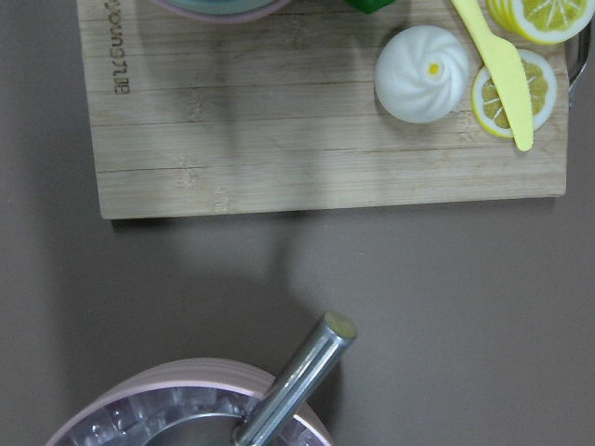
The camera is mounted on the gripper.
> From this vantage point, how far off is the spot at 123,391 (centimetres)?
22.8 cm
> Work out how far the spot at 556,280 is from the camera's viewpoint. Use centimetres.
32.6 cm
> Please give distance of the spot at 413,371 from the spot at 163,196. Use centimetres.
22.9 cm
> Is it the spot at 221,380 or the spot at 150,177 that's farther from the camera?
the spot at 150,177
